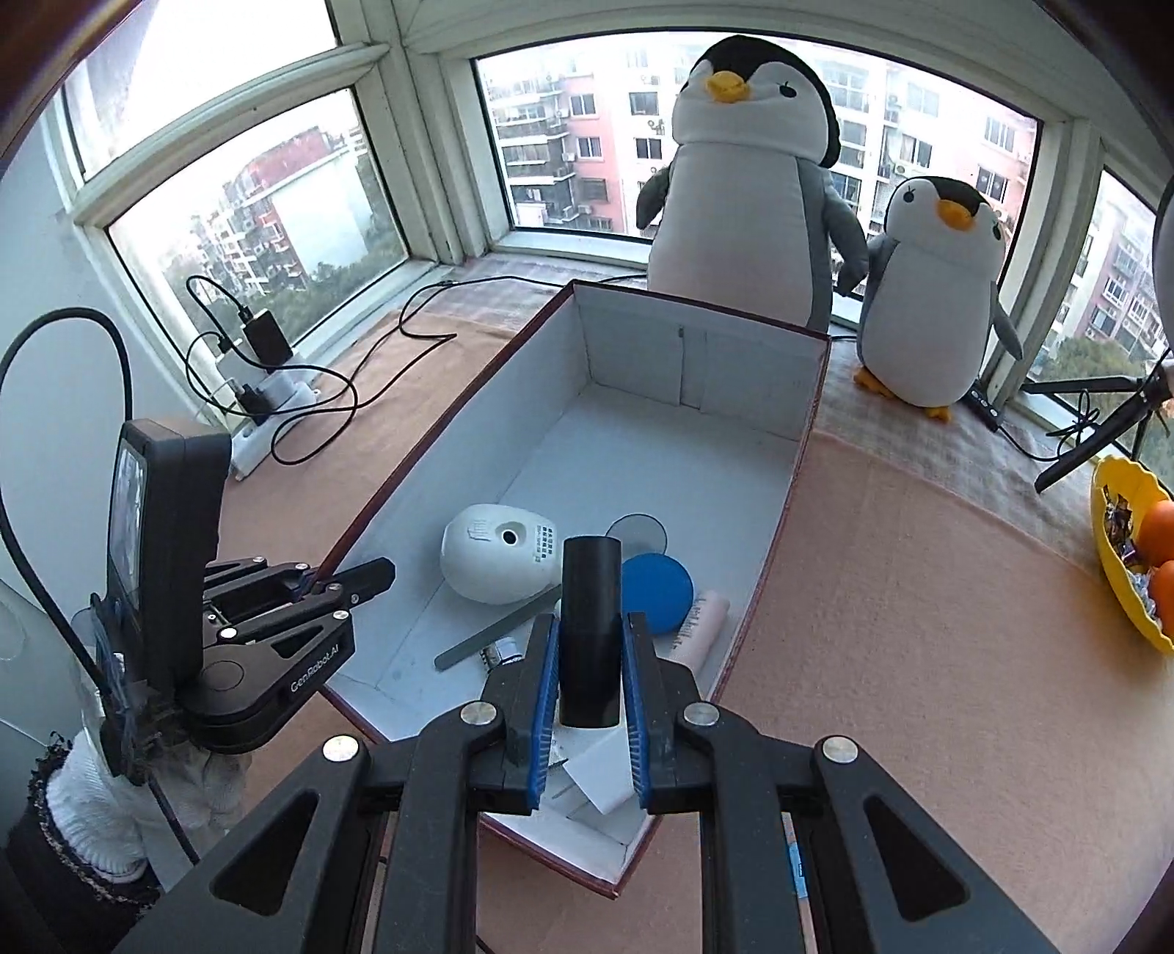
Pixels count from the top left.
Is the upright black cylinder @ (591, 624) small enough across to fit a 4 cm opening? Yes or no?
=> yes
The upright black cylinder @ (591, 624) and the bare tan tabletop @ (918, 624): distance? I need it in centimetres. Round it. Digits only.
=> 25
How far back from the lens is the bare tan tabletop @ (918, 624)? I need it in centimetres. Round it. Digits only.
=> 24
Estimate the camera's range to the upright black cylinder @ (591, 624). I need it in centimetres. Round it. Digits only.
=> 11
